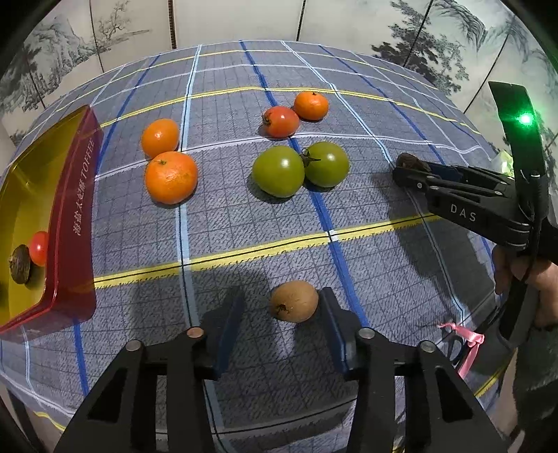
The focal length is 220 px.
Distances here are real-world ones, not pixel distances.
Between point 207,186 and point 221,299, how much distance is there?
3.44 inches

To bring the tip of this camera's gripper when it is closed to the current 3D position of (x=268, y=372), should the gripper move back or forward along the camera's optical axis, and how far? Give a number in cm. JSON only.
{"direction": "back", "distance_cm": 2.4}

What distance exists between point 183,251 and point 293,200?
0.088 metres

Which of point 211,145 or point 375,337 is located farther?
point 211,145

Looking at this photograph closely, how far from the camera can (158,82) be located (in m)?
0.241

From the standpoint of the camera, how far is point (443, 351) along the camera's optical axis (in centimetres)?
11.8

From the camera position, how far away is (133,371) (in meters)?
0.048

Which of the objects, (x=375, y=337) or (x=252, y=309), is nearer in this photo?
(x=375, y=337)

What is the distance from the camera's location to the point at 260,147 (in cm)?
18.2

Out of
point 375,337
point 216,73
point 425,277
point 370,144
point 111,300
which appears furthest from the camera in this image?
point 216,73

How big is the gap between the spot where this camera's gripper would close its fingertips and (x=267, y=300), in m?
0.009

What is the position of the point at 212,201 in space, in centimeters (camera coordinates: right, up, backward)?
(-4.9, 2.5, -15.2)

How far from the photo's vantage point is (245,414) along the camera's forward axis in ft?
0.300

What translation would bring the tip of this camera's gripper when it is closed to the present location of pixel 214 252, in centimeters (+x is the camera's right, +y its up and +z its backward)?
(-4.3, 2.4, -0.6)

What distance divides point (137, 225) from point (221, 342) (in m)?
0.118

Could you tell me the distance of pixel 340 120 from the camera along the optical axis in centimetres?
22.1

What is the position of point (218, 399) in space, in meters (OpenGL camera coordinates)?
(-0.035, -0.095, -0.094)

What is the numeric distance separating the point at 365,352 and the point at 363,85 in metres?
0.402

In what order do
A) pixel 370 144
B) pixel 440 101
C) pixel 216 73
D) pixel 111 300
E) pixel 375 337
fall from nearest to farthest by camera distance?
1. pixel 375 337
2. pixel 111 300
3. pixel 370 144
4. pixel 216 73
5. pixel 440 101

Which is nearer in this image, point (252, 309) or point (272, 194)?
point (252, 309)

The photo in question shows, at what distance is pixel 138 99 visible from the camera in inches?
8.48

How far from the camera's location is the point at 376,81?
0.317m

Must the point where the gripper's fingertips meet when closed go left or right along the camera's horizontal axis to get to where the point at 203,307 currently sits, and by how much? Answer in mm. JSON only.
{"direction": "left", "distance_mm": 47}

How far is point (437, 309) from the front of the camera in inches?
5.23

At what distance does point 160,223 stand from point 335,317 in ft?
0.433

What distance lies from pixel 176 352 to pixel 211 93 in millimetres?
282

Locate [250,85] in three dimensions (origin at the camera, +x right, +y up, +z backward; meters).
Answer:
(-0.038, 0.203, -0.237)
